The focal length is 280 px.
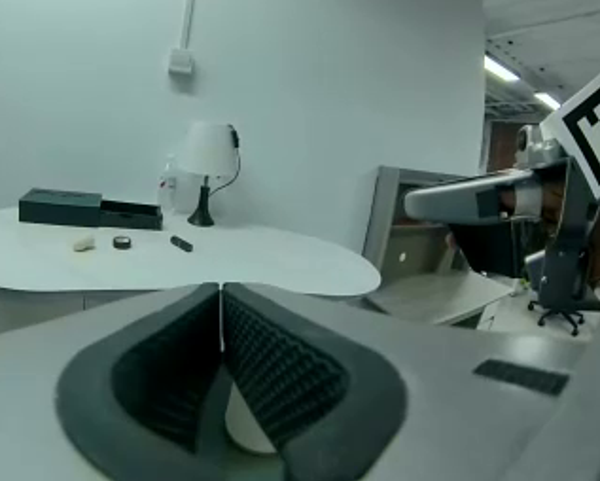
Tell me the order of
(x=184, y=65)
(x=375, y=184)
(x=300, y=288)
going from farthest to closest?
(x=375, y=184), (x=184, y=65), (x=300, y=288)

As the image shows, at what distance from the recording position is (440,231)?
5.846ft

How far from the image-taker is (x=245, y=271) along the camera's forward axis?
720mm

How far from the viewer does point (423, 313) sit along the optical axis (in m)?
1.330

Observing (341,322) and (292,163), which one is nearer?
(341,322)

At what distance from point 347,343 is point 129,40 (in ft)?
3.647

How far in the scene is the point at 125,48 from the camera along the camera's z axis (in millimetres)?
708

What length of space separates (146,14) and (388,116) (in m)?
1.208

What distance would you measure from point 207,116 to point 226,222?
413 millimetres

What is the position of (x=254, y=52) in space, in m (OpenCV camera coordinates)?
(-0.145, -0.721, 0.938)

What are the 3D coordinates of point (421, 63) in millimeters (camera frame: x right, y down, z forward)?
(716, -893, 1370)

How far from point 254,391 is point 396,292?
1499 mm

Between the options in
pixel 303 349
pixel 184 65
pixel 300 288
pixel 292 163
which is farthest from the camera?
pixel 292 163

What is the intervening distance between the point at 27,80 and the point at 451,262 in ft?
7.638

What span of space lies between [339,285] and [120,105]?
91.4cm

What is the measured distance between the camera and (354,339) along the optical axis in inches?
3.31

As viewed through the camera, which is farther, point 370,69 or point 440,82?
point 440,82

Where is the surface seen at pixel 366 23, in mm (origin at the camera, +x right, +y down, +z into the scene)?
(382, -985, 1133)

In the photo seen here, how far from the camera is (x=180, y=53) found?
77.7cm

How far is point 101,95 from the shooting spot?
73.6cm

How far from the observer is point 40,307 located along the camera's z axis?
0.432m

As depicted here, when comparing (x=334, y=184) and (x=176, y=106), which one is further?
(x=334, y=184)

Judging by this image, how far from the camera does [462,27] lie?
1468mm
